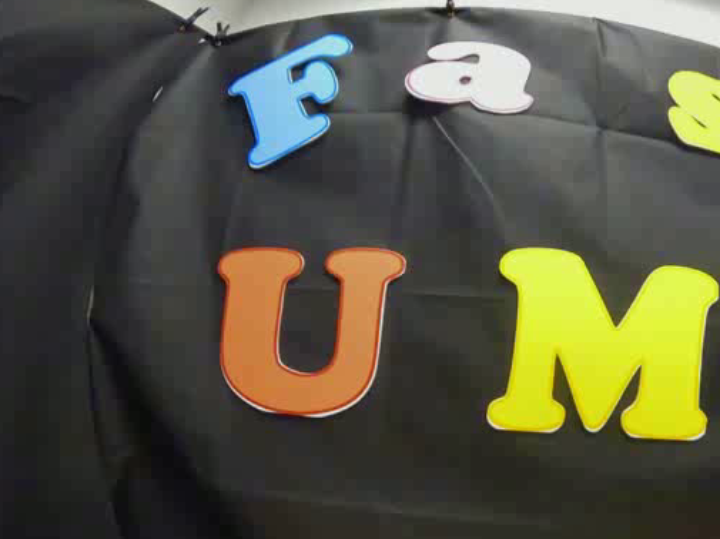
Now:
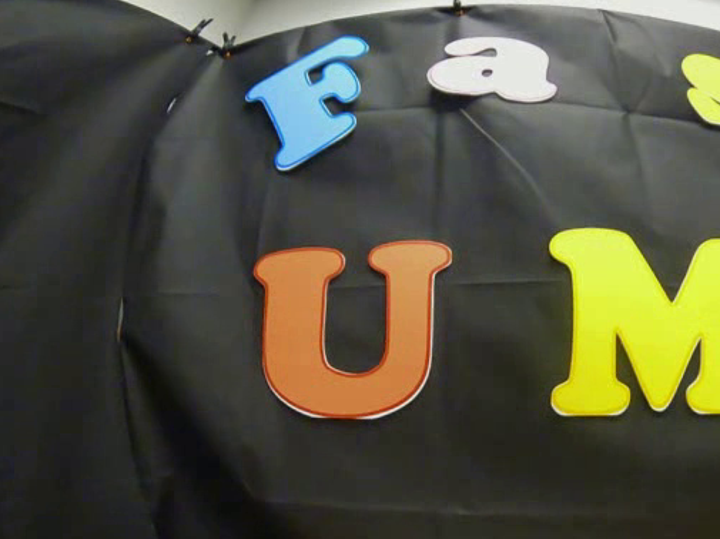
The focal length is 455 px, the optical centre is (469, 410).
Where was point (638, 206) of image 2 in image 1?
[595, 227]
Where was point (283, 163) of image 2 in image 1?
[255, 160]
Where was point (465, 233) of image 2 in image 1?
[422, 243]
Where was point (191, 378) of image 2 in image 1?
[153, 368]
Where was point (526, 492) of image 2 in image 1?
[457, 498]
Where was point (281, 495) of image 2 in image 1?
[230, 484]
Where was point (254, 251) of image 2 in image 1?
[220, 247]
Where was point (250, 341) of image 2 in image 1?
[210, 335]
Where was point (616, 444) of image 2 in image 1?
[549, 459]
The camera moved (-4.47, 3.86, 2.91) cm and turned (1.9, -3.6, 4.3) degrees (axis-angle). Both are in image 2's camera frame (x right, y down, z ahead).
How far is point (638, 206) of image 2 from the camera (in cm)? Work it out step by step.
Match in image 1: (595, 227)
Lens distortion: too large to triangulate
Depth ≈ 58.7 cm
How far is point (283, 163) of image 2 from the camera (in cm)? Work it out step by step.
Match in image 1: (255, 160)
Lens distortion: too large to triangulate
Depth ≈ 62.9 cm
